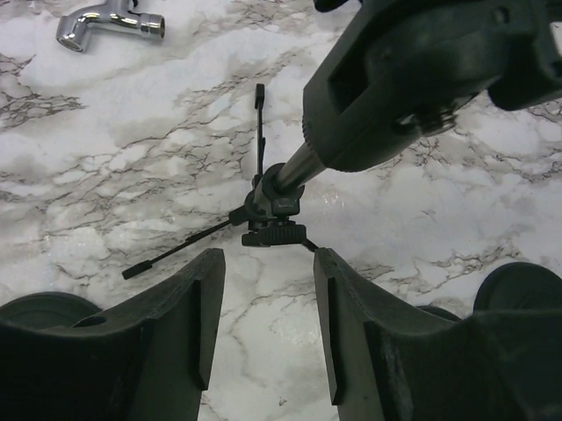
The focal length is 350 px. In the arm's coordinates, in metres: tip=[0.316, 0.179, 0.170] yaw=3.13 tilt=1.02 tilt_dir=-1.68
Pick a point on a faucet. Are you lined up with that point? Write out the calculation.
Faucet: at (111, 15)
Spot straight below the gripper: (248, 259)
Gap right in the picture: about -0.114 m
Gap up in the picture: about 0.199 m
Picture right, in the arm's axes = (cos(yaw), sin(yaw)) = (cos(3.13), sin(3.13)) = (-1.000, 0.012)
Picture up, in the arm's axes = (-sin(yaw), cos(yaw)) = (-0.012, -1.000)
Move = gap right * picture right + gap up * picture up = -0.114 * (-1.000, 0.012) + 0.199 * (-0.012, -1.000) = (0.112, -0.200) m
Goal = tip + move = (0.316, 0.179) + (0.112, -0.200) = (0.428, -0.021) m
Length of the move = sqrt(0.112^2 + (-0.200)^2) = 0.229 m
Lined up (within 0.02 m)? 0.229 >= 0.02, so no
